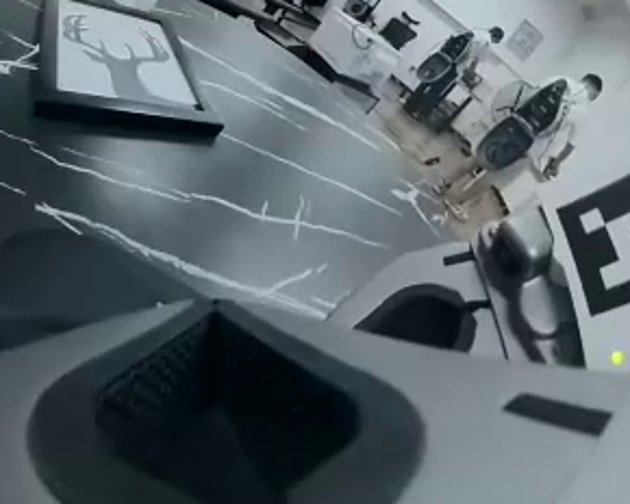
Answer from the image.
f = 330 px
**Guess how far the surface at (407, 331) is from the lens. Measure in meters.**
0.196 m

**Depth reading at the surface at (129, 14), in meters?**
0.255 m

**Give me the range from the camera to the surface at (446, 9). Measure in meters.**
4.223 m

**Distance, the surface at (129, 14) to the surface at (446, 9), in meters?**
5.647 m

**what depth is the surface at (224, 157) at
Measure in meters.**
0.254 m

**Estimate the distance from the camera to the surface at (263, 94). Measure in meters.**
0.362 m

